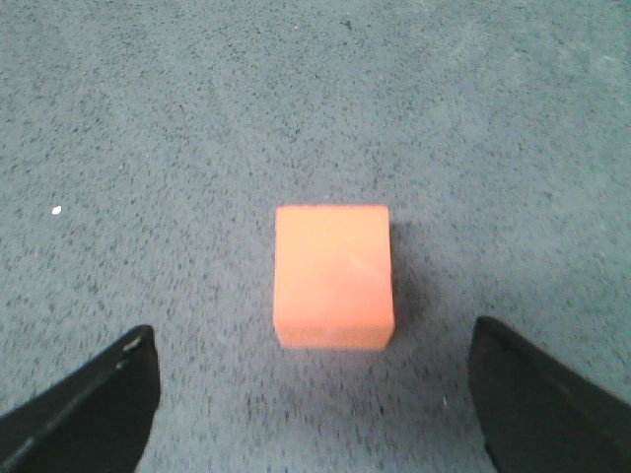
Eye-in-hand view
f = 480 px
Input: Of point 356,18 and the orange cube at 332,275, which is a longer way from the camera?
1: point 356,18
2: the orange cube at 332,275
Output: 1
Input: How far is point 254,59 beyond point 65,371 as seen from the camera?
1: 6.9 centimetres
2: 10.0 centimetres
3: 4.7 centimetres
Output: 2
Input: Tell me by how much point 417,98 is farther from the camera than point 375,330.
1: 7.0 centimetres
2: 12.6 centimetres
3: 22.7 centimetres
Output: 2
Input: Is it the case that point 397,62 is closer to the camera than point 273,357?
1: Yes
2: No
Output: 2
